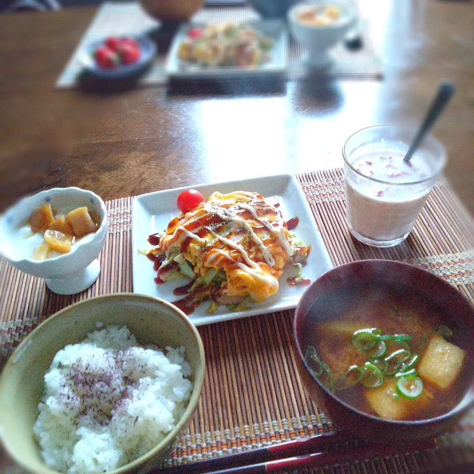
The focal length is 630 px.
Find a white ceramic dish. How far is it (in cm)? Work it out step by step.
Location: (167, 210)
Edge pixels: (132, 244), (321, 241)
Size in the image = sqrt((321 - 132)^2 + (244 - 241)^2) = 189 px
Physical size: about 16.0 cm
Depth = focal length * physical size / size in the image = 630 * 16.0 / 189 = 53.3 cm
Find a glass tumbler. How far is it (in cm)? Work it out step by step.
Location: (388, 191)
Edge pixels: (372, 245), (401, 127)
Size in the image = sqrt((401 - 372)^2 + (245 - 127)^2) = 122 px
Physical size: about 8.8 cm
Depth = focal length * physical size / size in the image = 630 * 8.8 / 122 = 45.4 cm
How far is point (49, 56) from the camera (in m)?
0.323
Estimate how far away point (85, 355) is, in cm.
40.4
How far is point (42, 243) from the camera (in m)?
0.460
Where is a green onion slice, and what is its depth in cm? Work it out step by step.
Location: (364, 339)
Edge pixels: (350, 340), (378, 339)
Size in the image = sqrt((378 - 350)^2 + (340 - 339)^2) = 28 px
Physical size: about 1.8 cm
Depth = focal length * physical size / size in the image = 630 * 1.8 / 28 = 40.5 cm
